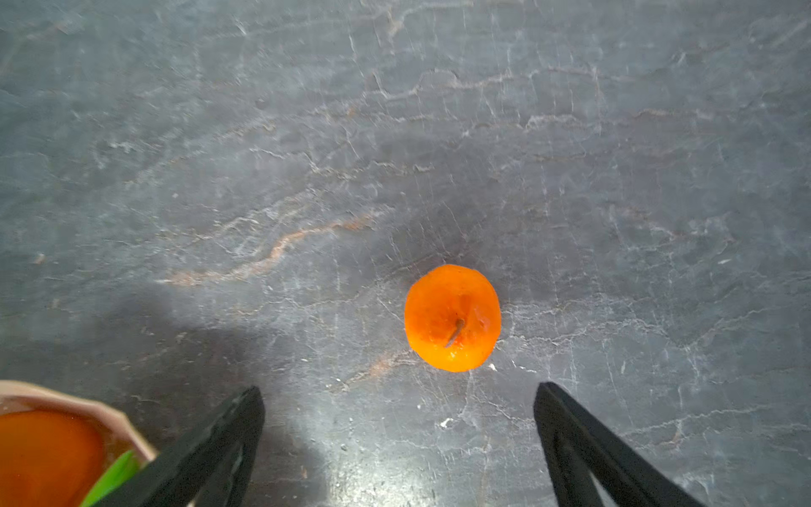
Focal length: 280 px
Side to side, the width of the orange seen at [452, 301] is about six centimetres.
